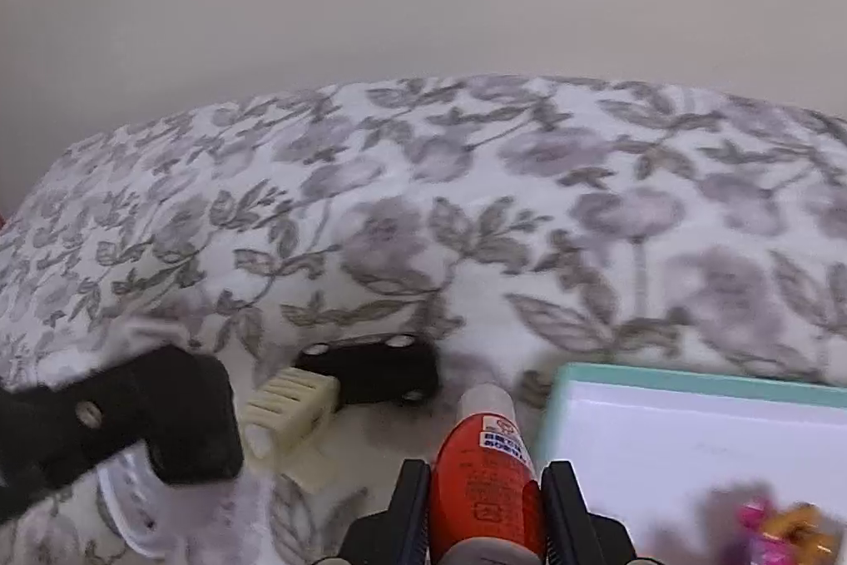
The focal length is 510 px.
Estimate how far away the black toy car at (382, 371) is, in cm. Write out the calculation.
True size ≈ 6.0 cm
Opposite edges: (318, 374), (440, 369)
Size in the image = √((440 − 318)² + (374 − 369)²) = 122 px
Depth = focal length × true size ÷ size in the image = 510 × 6.0 ÷ 122 = 25.1 cm
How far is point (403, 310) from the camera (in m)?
0.285
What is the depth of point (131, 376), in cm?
9.2
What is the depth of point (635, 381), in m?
0.216
